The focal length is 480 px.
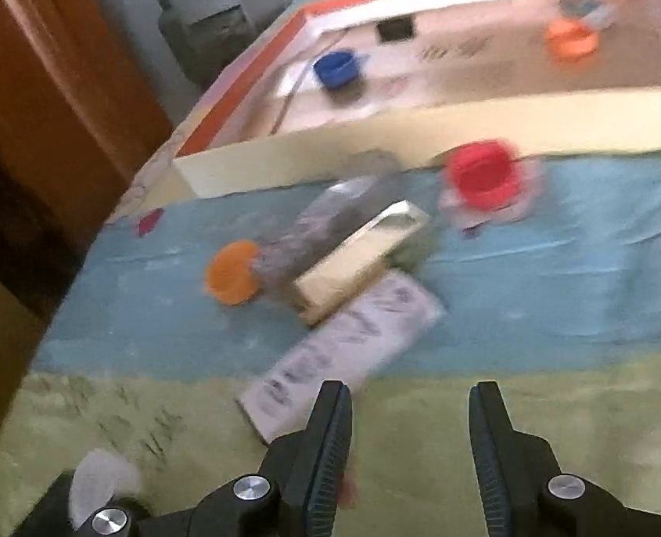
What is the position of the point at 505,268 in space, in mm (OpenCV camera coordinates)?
(63, 0, 166)

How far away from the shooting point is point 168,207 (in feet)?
0.989

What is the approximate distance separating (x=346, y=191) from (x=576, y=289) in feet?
0.343

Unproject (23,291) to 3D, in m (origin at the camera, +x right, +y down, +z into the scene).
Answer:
(-0.217, 0.015, 0.288)

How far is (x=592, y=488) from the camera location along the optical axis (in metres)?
0.068

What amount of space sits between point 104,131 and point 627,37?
377 millimetres

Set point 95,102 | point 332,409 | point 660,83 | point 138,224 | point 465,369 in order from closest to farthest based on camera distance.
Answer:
point 332,409 → point 465,369 → point 660,83 → point 138,224 → point 95,102

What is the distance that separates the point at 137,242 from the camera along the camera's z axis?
0.954ft

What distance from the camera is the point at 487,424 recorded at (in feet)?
0.310

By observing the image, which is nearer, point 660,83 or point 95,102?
point 660,83

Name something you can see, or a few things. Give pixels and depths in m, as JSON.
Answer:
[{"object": "gold box", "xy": [361, 267], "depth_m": 0.180}, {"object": "white printed box", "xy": [345, 353], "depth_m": 0.161}, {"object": "red cap", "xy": [486, 177], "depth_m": 0.190}, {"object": "blue cap", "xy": [341, 71], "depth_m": 0.293}, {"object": "orange cap", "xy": [572, 40], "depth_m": 0.227}, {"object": "shallow cardboard tray", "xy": [462, 126], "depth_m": 0.198}]

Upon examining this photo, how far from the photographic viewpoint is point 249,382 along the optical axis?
183mm

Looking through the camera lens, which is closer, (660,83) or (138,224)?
(660,83)

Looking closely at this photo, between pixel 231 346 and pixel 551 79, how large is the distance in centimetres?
21.0

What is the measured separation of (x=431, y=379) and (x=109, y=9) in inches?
122.03

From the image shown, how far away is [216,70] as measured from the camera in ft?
6.950

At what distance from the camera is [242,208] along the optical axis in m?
0.264

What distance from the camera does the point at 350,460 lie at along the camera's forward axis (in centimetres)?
14.5
